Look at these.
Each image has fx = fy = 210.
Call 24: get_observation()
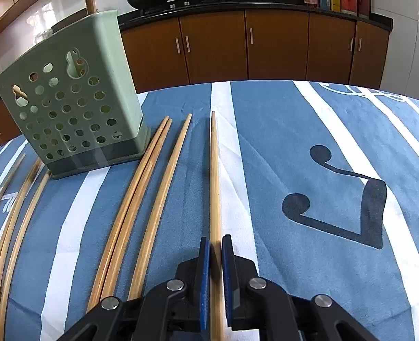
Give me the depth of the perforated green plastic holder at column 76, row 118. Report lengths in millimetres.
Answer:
161mm.
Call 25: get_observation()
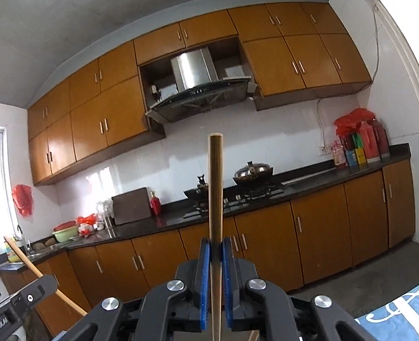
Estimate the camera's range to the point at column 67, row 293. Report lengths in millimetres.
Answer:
1285mm.
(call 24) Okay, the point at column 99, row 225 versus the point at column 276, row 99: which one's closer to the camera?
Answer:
The point at column 99, row 225.
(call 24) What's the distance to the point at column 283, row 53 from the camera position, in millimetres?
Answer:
1145mm.
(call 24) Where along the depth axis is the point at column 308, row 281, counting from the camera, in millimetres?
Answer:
101mm.
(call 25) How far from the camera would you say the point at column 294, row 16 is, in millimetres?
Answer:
1463mm.
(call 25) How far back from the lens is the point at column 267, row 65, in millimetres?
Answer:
1499mm.
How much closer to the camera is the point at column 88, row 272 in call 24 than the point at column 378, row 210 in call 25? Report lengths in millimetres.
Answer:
1048mm.
